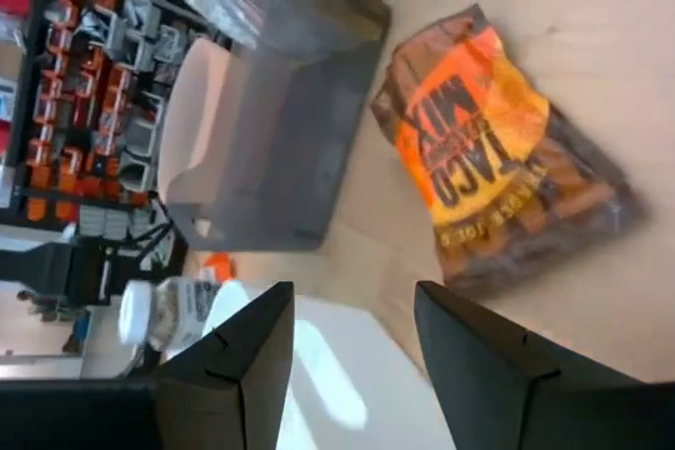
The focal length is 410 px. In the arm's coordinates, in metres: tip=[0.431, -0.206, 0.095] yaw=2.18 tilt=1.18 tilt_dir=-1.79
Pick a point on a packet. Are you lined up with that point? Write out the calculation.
Packet: pixel (528, 195)
Where the gripper would land, going straight down: (536, 323)
Gap right in the picture ~ 0.015 m
Gap up in the picture ~ 0.043 m
Picture right, in the arm's axes = (cos(yaw), sin(yaw)) = (cos(2.18), sin(2.18)) = (-0.572, 0.820)
Picture up, in the arm's axes = (-sin(yaw), cos(yaw)) = (-0.820, -0.572)
Move = gap right * picture right + gap up * picture up = 0.015 * (-0.572, 0.820) + 0.043 * (-0.820, -0.572) = (-0.044, -0.012) m
Goal = tip + move = (0.431, -0.206) + (-0.044, -0.012) = (0.387, -0.218) m
Length of the move = sqrt((-0.044)**2 + (-0.012)**2) = 0.046 m
Lined up (within 0.02 m)? 0.046 >= 0.02, so no
